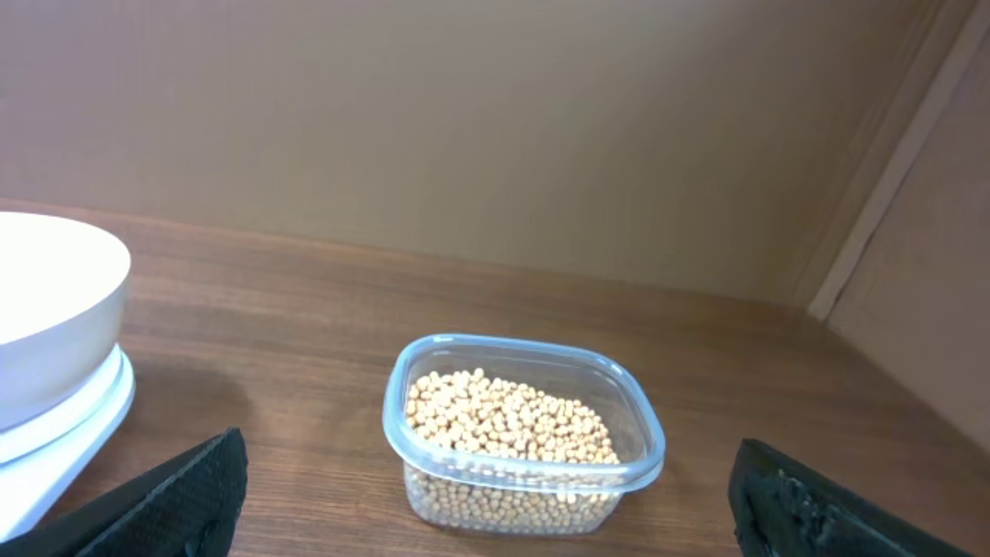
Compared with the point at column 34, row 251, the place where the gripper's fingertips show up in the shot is lower.
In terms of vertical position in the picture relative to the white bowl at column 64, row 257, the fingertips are further down.
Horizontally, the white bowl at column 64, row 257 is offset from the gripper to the left.
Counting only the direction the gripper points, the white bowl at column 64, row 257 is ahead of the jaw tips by 22.5 centimeters.
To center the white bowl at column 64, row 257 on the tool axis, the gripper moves 27.8 centimeters to the left and 5.1 centimeters down.
